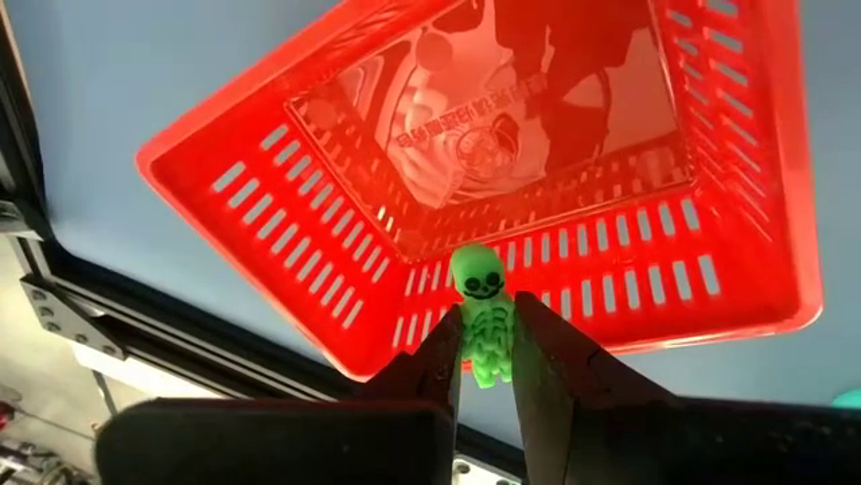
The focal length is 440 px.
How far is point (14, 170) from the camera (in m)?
0.215
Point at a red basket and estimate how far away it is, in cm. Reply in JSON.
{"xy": [567, 132], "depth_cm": 14.6}
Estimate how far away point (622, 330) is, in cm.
12.9
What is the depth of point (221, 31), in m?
0.154
